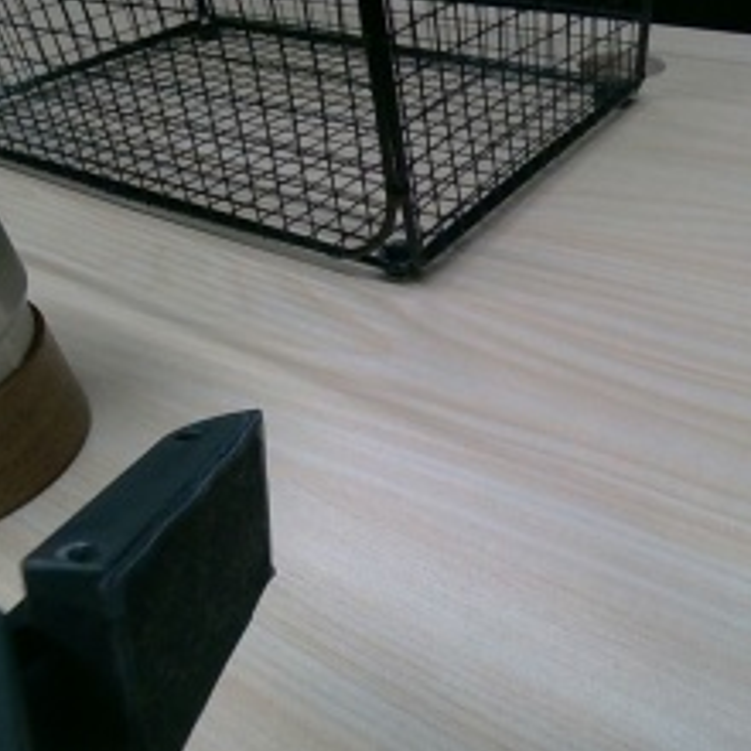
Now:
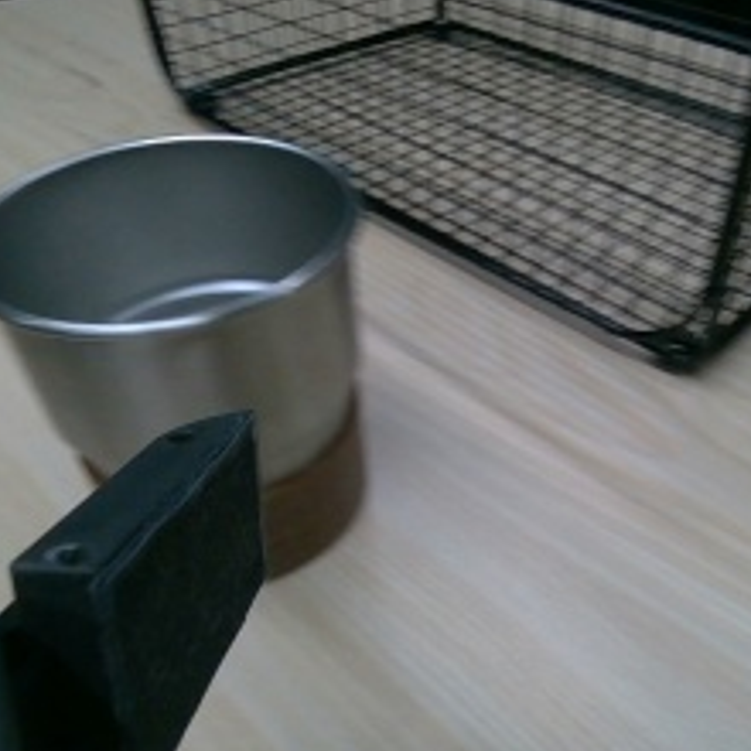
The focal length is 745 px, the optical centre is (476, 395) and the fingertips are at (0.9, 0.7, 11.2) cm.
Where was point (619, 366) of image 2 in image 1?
[347, 286]
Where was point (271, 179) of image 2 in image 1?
out of view
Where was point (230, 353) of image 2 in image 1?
out of view
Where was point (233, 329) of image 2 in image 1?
out of view
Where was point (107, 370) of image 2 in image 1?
out of view
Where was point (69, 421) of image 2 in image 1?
out of view
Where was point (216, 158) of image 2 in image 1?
out of view
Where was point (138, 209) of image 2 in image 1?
out of view
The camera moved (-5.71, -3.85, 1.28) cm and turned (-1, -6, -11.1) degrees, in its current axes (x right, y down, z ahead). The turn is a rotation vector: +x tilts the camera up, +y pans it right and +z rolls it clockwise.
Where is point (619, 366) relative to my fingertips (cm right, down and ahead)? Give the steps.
Same point in image 1: (347, 286)
Lens distortion: small
Corrected for the turn = (347, 286) rotated by (1, 6, 11.1) degrees = (450, 259)
Parallax in x = 450 - 619 = -169 px
Pixels from centre = 450 - 476 = -26 px
Depth = (focal length · move right - pixels from centre · move ahead) / parallax = (745 · (-5.71) - (-26) · 1.28) / (-169) = (-4253.95 - (-33.28)) / (-169) = -4220.67 / (-169) = 25.0 cm
Right of the camera = (x - centre x) · depth / focal length = (619 - 476) · 25.0 / 745 = 4.8 cm
Down from the camera = (y - centre y) · depth / focal length = (366 - 395) · 25.0 / 745 = -1.0 cm
Offset = (right, down, depth) - fingertips = (4.8, -1.0, 25.0) - (0.9, 0.7, 11.2) = (3.9, -1.7, 13.8) cm
Between the fingers? no
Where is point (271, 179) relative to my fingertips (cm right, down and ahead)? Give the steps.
Same point in image 1: out of view, so can't triangulate
Estimated depth ≈ 18.2 cm
Right of the camera = (x - centre x) · depth / focal length = (271 - 476) · 18.2 / 745 = -5.0 cm
Down from the camera = (y - centre y) · depth / focal length = (179 - 395) · 18.2 / 745 = -5.3 cm
Offset = (right, down, depth) - fingertips = (-5.0, -5.3, 18.2) - (0.9, 0.7, 11.2) = (-5.9, -6.0, 7.0) cm
Between the fingers? no
